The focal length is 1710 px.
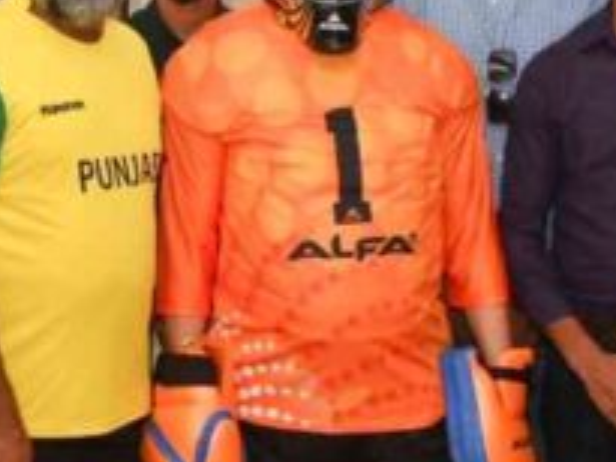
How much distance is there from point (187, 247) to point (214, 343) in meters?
0.15

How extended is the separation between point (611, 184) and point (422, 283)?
16.6 inches

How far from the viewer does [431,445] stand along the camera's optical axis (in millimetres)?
2565

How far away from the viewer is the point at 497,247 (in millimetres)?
2723

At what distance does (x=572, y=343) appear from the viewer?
279 centimetres

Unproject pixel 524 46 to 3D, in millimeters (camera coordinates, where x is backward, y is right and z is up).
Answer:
(-3201, 394, 339)

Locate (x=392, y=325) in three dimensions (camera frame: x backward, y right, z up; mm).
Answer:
(-2537, 122, -139)

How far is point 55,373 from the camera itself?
2530 mm

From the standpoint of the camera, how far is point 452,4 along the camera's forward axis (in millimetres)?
3256

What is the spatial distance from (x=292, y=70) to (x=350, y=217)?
238mm

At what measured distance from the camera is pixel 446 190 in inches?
104

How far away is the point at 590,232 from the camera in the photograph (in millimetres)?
2822

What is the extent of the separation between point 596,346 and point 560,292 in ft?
0.34

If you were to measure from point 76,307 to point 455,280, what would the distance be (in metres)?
0.60

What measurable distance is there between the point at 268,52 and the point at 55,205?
0.39 meters

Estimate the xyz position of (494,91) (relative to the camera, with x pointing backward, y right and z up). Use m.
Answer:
(-3.16, 0.33, 0.25)

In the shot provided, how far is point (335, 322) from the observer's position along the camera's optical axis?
250 centimetres

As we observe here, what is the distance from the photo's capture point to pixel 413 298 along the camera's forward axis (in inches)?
100
